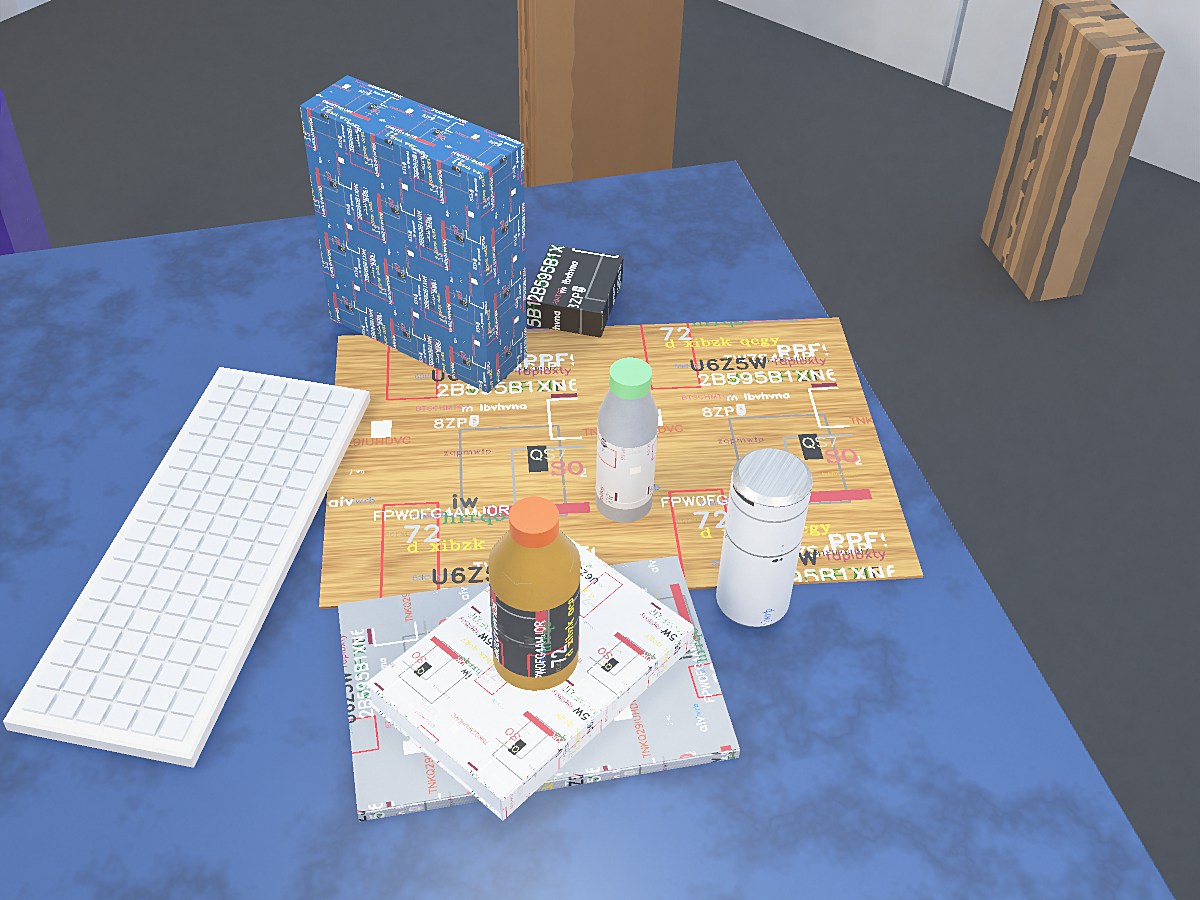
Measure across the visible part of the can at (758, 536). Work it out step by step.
Actual size: about 5.1 cm
Endpoints: (724, 530), (800, 544)
Size in the image = sqrt((800 - 724)^2 + (544 - 530)^2) = 77 px
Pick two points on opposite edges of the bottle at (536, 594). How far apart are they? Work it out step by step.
Actual size: about 5.5 cm
Endpoints: (490, 594), (579, 594)
Size in the image = 579 - 490 = 89 px
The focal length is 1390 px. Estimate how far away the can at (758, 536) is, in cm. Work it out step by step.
Distance from the camera = focal length * actual size / size in the image = 1390 * 5.1 / 77 = 92.1 cm
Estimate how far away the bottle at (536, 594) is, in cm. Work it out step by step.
Distance from the camera = focal length * actual size / size in the image = 1390 * 5.5 / 89 = 85.9 cm
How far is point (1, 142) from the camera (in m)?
2.109
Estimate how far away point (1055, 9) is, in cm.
248.4
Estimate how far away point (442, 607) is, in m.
0.982
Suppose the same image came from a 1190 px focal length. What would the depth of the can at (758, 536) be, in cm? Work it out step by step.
Distance from the camera = focal length * actual size / size in the image = 1190 * 5.1 / 77 = 78.8 cm
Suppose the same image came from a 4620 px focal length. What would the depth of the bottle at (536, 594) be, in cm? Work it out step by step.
Distance from the camera = focal length * actual size / size in the image = 4620 * 5.5 / 89 = 285.5 cm
